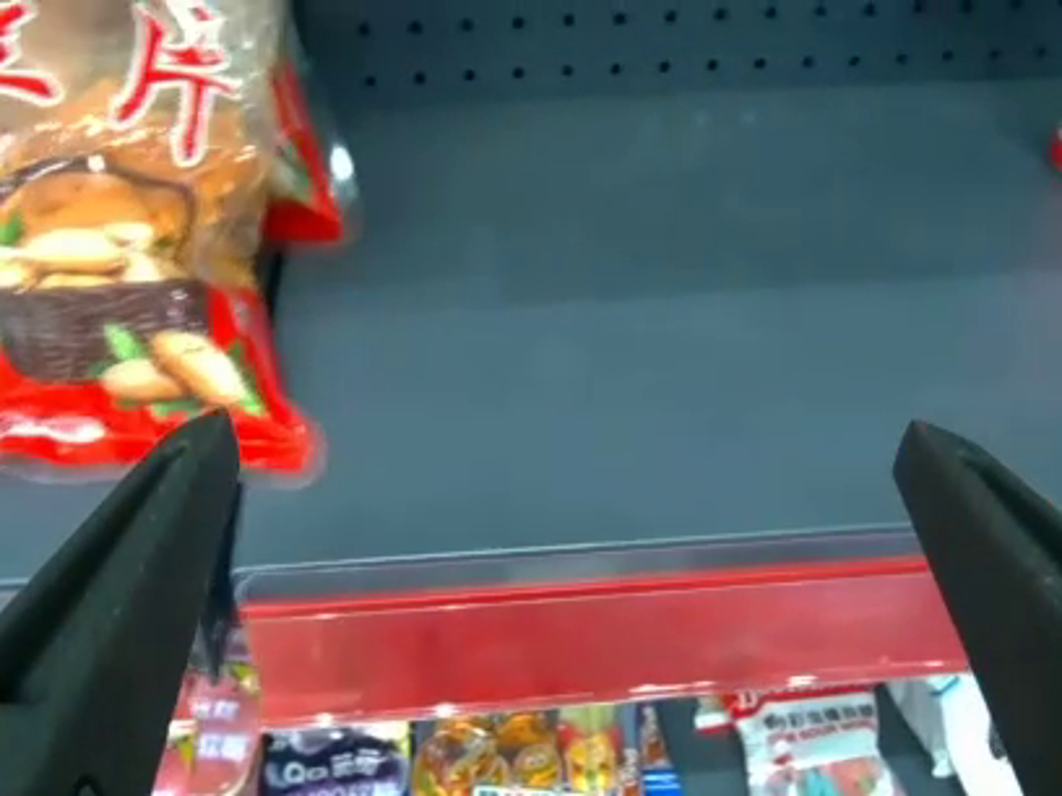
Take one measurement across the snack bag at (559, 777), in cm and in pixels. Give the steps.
Actual size ≈ 14.6 cm
Edge pixels: (415, 769), (641, 783)
Size in pixels = √((641 − 415)² + (783 − 769)²) = 226 px
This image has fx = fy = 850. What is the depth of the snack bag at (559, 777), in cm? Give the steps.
Depth = focal length × actual size / size in pixels = 850 × 14.6 / 226 = 54.9 cm
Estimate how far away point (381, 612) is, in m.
0.228
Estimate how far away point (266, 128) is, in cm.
27.3
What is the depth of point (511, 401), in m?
0.276
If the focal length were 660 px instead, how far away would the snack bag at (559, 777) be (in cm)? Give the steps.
Depth = focal length × actual size / size in pixels = 660 × 14.6 / 226 = 42.6 cm
